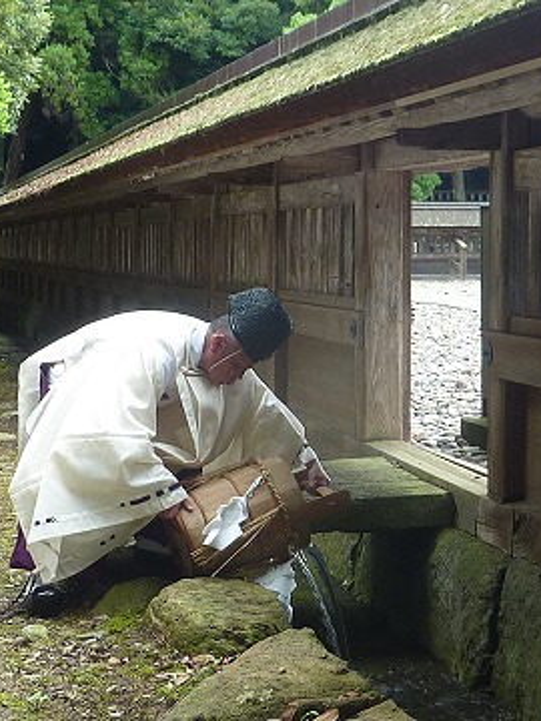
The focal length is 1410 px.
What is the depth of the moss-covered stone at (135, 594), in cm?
627.7
